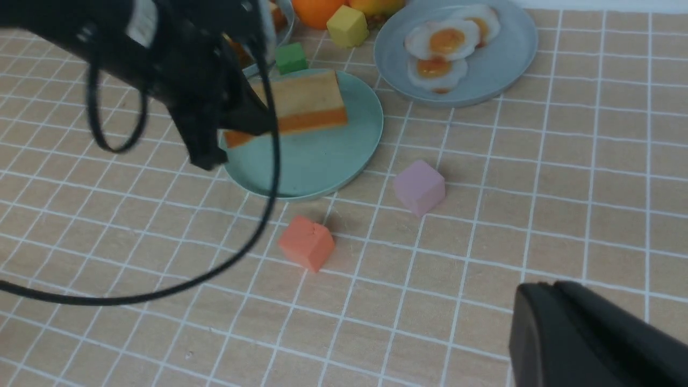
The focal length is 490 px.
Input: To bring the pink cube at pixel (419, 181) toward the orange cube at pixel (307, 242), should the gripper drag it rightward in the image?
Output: No.
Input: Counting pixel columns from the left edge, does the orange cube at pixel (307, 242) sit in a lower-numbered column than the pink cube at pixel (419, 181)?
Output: Yes.
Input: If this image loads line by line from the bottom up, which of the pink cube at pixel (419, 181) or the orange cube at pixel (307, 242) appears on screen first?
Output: The orange cube.
